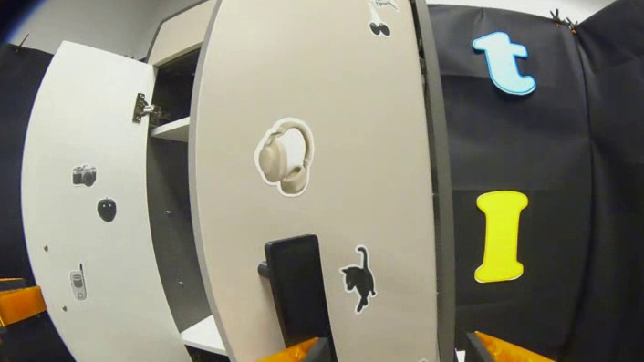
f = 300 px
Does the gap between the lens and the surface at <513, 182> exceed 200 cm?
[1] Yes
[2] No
[2] No
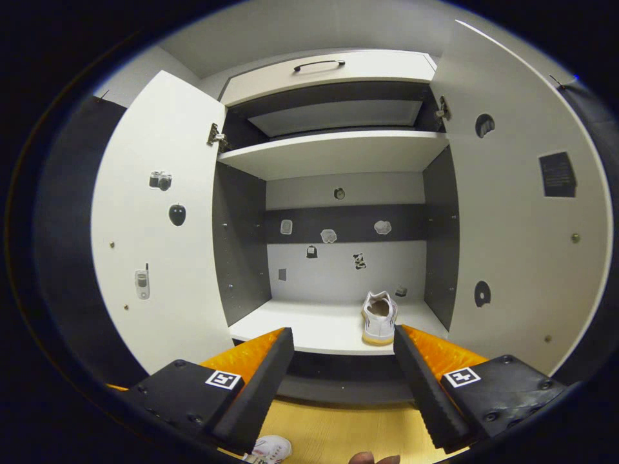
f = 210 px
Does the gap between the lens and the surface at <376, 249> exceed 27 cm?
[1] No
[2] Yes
[2] Yes
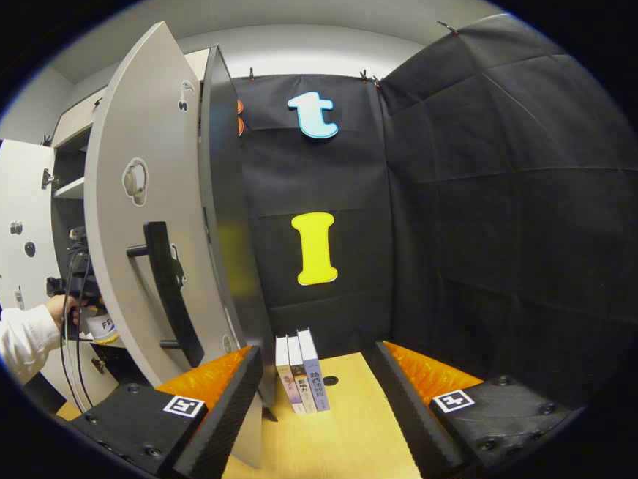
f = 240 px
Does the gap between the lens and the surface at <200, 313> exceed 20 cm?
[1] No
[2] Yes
[2] Yes
